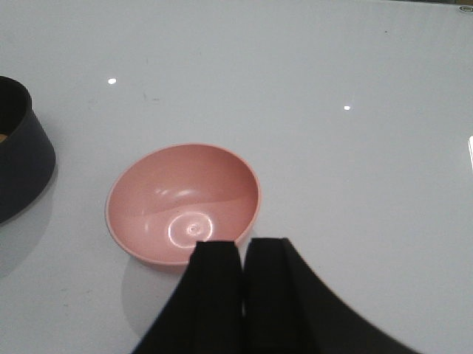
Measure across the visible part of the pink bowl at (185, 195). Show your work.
Real size ~ 13.1 cm
Edges: (109, 231), (255, 174)
Size in the image = sqrt((255 - 109)**2 + (231 - 174)**2) = 157 px
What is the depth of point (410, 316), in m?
0.300
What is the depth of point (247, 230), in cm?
28.4
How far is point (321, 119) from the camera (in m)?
0.476
